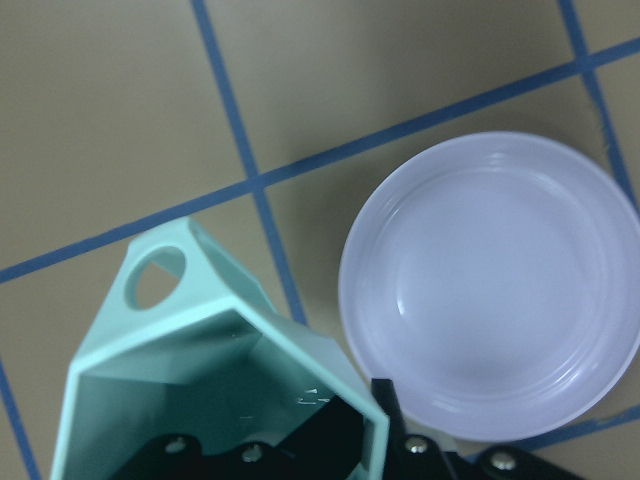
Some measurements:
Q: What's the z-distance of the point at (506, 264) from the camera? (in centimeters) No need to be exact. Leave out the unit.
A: 32
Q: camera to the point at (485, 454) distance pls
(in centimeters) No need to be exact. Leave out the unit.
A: 11
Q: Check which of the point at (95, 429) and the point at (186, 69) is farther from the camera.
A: point at (186, 69)
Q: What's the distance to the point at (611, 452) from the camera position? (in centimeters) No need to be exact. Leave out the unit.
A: 33
